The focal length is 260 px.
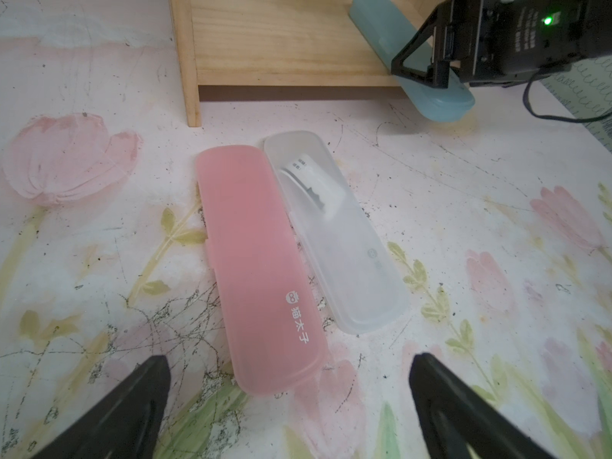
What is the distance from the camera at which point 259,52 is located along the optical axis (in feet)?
0.892

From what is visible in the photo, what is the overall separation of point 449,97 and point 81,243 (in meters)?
0.386

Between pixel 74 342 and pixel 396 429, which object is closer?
pixel 74 342

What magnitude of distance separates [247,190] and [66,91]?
23.1cm

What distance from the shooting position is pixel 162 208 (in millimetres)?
235

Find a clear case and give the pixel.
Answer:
(332, 231)

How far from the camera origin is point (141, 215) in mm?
226

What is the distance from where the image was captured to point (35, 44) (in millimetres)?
278

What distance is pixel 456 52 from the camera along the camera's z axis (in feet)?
0.798

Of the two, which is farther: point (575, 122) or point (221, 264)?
point (575, 122)

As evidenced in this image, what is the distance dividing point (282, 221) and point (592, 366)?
0.349 metres

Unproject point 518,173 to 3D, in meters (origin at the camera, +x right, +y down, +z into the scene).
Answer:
(0.323, -0.080, 0.414)

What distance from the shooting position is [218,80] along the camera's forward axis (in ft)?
0.825

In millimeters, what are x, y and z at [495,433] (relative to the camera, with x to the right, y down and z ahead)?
(45, 45, 65)

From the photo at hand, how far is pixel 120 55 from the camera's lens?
0.306 m

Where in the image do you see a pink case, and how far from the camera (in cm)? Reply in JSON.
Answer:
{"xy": [262, 271], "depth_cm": 21.8}

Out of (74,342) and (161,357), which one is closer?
(161,357)

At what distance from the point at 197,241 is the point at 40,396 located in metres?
0.137

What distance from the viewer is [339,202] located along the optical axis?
11.29 inches
